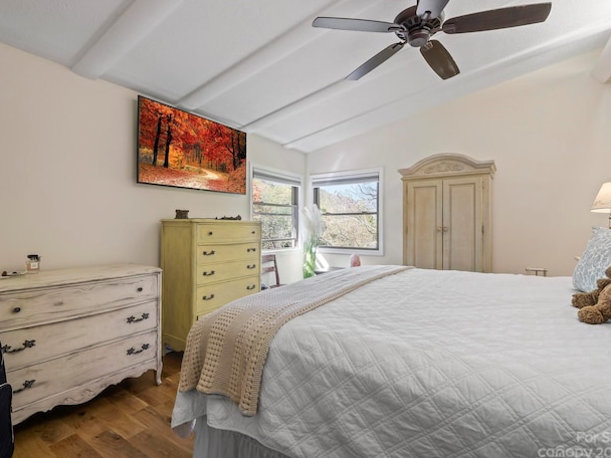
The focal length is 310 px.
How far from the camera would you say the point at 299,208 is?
15.7ft

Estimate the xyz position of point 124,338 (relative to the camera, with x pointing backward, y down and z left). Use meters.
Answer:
(-2.09, 0.74, 1.21)

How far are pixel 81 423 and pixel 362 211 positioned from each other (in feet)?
12.2

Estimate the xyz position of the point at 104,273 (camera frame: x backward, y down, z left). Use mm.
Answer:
(-2028, 291, 1311)

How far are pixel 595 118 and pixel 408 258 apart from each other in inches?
93.5

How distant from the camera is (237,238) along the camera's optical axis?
9.86ft

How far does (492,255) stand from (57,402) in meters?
4.07

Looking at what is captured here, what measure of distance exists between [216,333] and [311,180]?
12.7 ft

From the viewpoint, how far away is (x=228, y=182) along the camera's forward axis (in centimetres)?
345

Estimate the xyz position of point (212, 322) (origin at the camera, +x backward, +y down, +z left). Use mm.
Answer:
(-1272, 385, 380)

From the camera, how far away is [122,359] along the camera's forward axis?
2073 mm

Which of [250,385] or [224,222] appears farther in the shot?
[224,222]

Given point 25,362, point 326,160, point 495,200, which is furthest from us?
point 326,160

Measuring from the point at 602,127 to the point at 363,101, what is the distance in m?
2.45

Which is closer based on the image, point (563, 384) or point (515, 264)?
point (563, 384)

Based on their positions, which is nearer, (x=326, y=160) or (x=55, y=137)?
(x=55, y=137)

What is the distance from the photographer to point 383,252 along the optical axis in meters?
4.28

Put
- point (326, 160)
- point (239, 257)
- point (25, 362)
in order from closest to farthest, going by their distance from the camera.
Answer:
point (25, 362), point (239, 257), point (326, 160)

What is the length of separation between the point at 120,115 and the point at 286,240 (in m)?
2.64

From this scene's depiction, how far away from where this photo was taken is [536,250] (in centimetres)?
340

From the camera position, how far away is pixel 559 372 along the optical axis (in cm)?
79

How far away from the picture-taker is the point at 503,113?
3.56 metres

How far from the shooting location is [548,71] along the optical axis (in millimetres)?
3364
